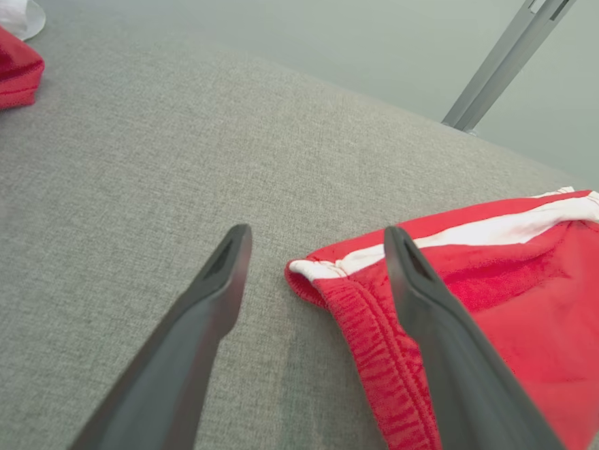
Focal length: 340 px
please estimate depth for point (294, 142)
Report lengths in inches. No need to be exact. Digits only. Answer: 10
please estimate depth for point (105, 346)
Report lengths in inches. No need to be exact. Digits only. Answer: 5
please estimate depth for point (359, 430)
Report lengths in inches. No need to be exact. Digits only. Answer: 6
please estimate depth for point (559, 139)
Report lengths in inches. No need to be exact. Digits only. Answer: 26
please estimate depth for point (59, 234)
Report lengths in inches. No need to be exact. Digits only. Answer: 6
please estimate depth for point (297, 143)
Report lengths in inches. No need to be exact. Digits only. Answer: 10
